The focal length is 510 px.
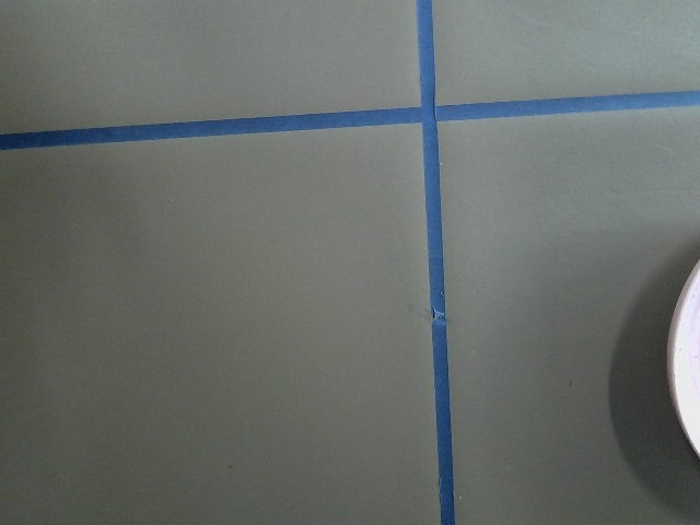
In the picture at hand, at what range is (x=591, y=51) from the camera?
12.99 inches

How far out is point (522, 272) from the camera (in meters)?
0.344

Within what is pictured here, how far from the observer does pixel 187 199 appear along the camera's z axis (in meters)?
0.339

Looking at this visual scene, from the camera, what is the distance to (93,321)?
1.136 feet

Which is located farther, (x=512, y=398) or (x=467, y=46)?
(x=512, y=398)

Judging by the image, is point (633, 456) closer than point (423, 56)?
No

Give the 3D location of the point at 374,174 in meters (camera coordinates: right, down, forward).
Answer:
(0.016, -0.060, 0.337)

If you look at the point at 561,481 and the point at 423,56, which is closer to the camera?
the point at 423,56

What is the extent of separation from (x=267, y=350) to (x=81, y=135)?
18.8 centimetres

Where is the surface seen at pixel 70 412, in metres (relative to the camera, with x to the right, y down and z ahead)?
(-0.194, 0.102, 0.352)

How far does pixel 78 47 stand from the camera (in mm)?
330

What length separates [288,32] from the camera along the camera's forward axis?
32.9 centimetres

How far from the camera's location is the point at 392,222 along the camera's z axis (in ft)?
1.116

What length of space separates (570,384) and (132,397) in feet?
0.991

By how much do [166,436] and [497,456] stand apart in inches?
9.08

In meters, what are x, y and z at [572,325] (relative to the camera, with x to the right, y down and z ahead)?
(0.151, 0.041, 0.347)

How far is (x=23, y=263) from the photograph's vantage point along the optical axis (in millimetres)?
342

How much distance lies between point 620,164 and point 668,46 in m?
0.081

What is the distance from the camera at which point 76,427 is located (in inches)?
13.90

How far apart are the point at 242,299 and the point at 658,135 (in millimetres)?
298

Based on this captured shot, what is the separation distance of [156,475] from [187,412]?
0.166 ft
